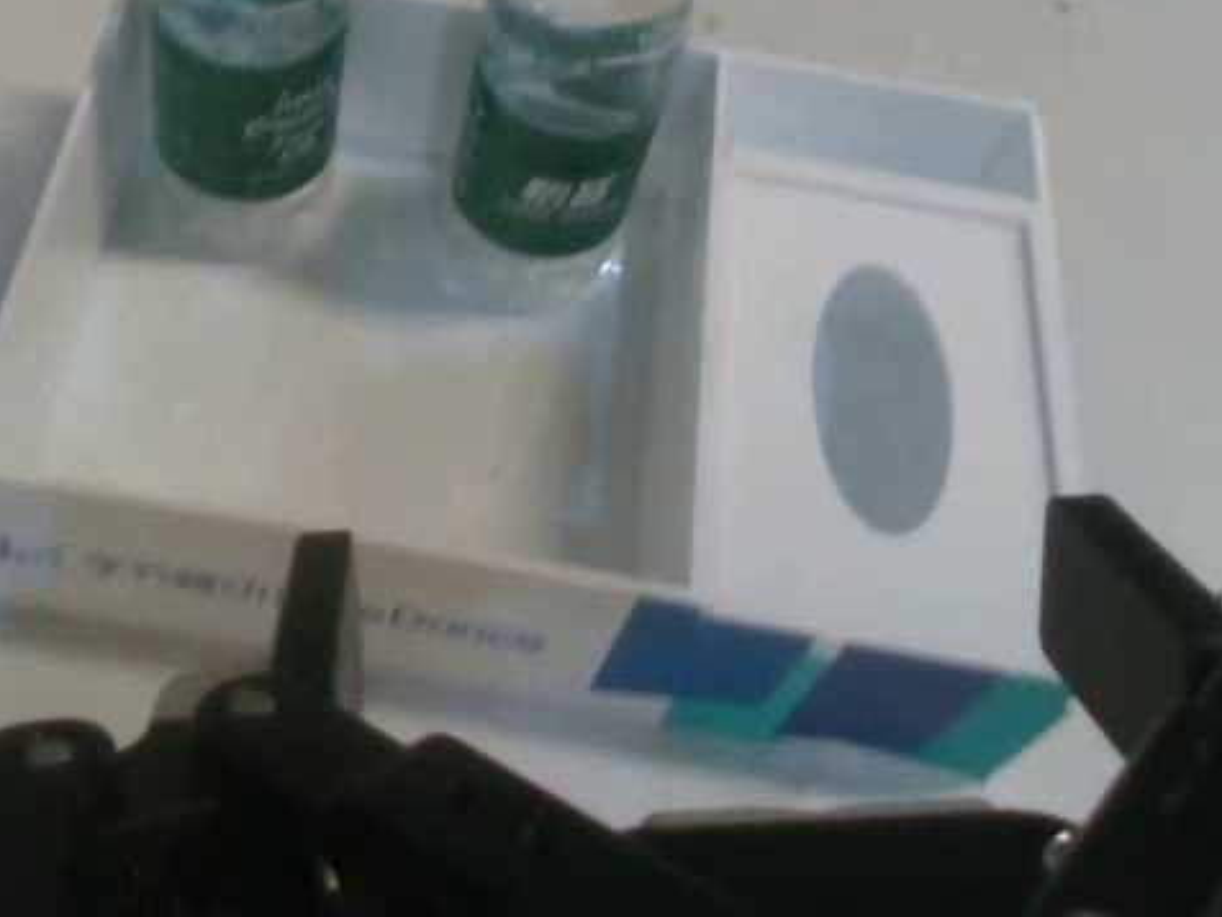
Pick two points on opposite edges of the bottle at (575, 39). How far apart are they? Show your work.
True size ≈ 5.5 cm
Edge pixels: (486, 13), (673, 69)
Apparent size = √((673 − 486)² + (69 − 13)²) = 195 px
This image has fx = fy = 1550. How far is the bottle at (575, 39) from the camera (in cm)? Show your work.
Distance = focal length × true size / apparent size = 1550 × 5.5 / 195 = 43.7 cm
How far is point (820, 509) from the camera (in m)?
0.42
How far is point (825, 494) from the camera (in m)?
0.43
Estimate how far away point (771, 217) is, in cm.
47.6
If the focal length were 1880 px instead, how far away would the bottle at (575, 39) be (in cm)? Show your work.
Distance = focal length × true size / apparent size = 1880 × 5.5 / 195 = 53.0 cm
